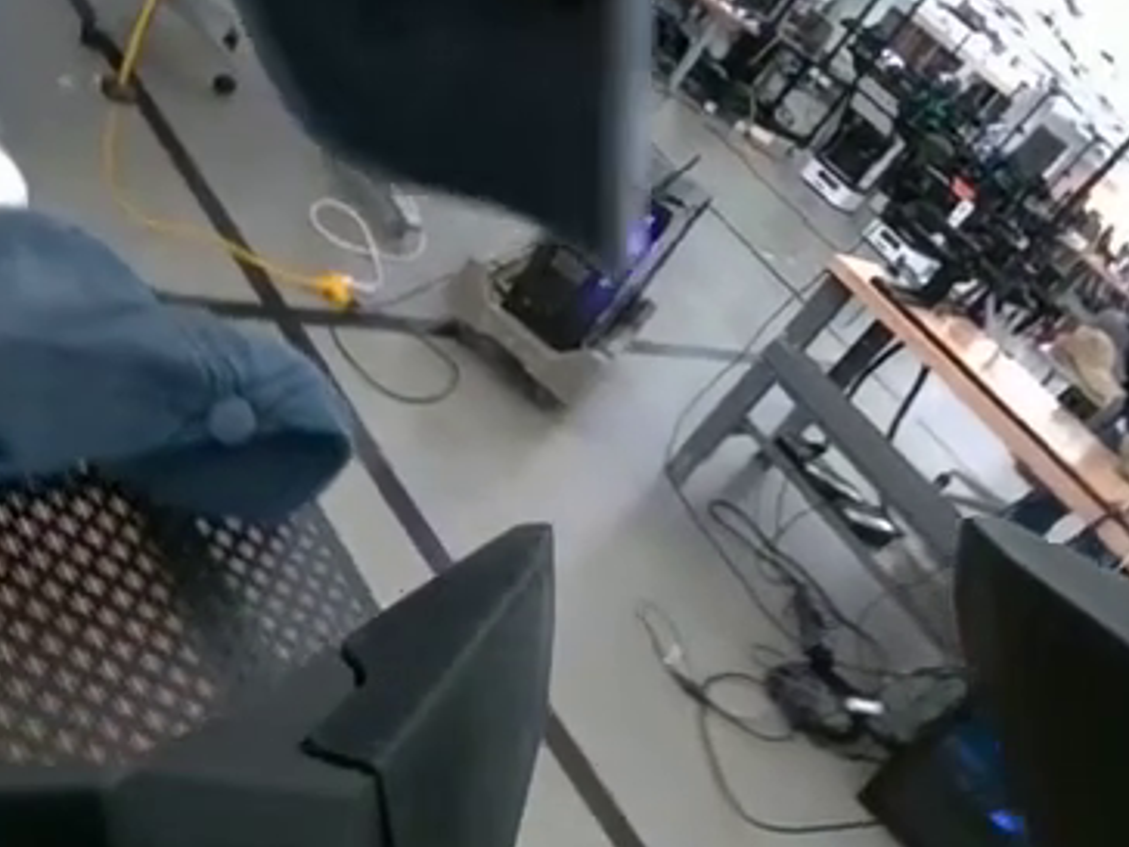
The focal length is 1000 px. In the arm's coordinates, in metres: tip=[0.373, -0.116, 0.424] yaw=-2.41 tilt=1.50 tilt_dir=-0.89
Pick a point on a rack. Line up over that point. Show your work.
Rack: at (29, 569)
Where the gripper would land: below the image
Gap right in the image ≈ -0.118 m
Gap up in the image ≈ 0.227 m
Image right, in the arm's axes = (cos(yaw), sin(yaw)) = (cos(-2.41), sin(-2.41)) = (-0.744, -0.668)
Image up, in the arm's axes = (-sin(yaw), cos(yaw)) = (0.668, -0.744)
Move = gap right · image right + gap up · image up = -0.118 · (-0.744, -0.668) + 0.227 · (0.668, -0.744) = (0.239, -0.090) m
Goal = tip + move = (0.373, -0.116) + (0.239, -0.090) = (0.612, -0.206) m
Length of the move = √(0.239² + (-0.090)²) = 0.255 m
Lined up to begin with (within 0.02 m)? 0.255 ≥ 0.02, so no
